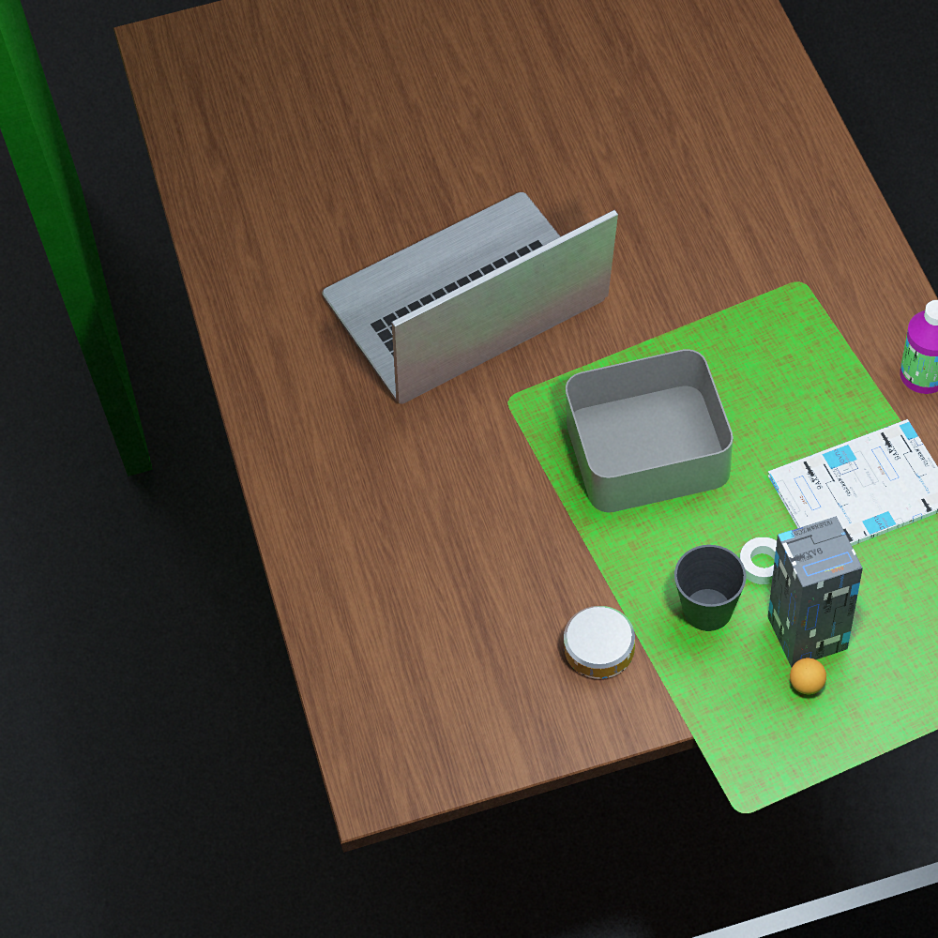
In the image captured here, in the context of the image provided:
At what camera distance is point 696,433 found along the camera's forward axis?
8.849 feet

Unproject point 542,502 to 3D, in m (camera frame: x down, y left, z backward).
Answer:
(0.042, -0.093, -2.660)

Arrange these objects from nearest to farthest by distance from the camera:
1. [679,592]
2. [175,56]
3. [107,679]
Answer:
[679,592]
[175,56]
[107,679]

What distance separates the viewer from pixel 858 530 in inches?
102.22

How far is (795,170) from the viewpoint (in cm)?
292.9

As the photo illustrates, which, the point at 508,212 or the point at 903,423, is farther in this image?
the point at 508,212

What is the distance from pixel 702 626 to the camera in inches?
99.69

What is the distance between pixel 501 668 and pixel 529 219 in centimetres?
68.8

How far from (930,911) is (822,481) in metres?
0.62

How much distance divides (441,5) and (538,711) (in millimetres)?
1180

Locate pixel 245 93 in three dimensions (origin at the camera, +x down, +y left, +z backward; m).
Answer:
(-0.548, 0.326, -3.073)

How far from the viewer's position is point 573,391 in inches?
105.83

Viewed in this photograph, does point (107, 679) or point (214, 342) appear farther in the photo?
point (107, 679)

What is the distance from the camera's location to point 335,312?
9.291 ft

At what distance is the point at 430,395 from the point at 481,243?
0.25 metres

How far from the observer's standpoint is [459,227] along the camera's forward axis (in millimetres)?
2895

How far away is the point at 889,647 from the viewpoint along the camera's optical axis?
2518 mm
